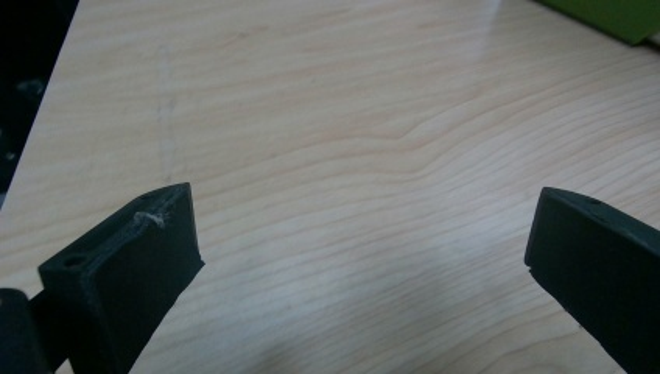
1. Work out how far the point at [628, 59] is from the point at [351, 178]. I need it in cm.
Around 19.9 centimetres, point to point.
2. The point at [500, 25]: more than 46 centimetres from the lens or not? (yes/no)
No.
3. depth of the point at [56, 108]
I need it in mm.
Maybe 219 millimetres.
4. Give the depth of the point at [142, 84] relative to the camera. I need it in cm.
The camera is 23.1 centimetres from the point at [142, 84].
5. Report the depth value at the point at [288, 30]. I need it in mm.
Maybe 266 millimetres.
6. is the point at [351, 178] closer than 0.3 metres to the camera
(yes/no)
Yes.
